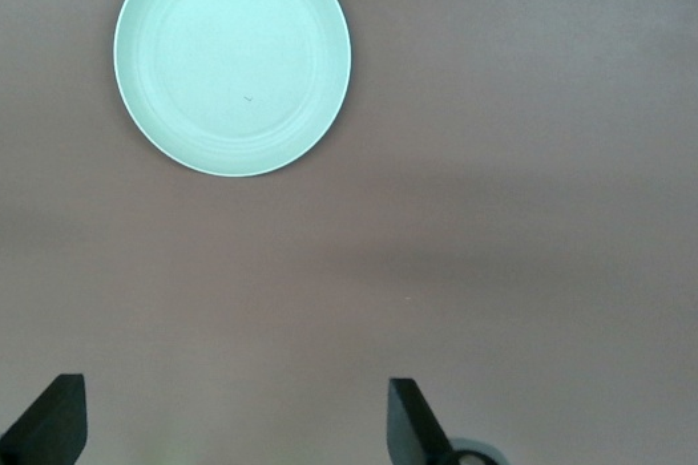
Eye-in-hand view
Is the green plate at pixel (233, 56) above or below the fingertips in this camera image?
In the camera image, the green plate at pixel (233, 56) is above the fingertips.
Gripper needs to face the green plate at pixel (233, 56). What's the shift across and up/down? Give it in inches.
About 1.1 inches to the left and 6.4 inches up.
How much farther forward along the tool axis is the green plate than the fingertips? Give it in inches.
14.5 inches ahead.
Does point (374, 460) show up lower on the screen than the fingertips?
Yes.
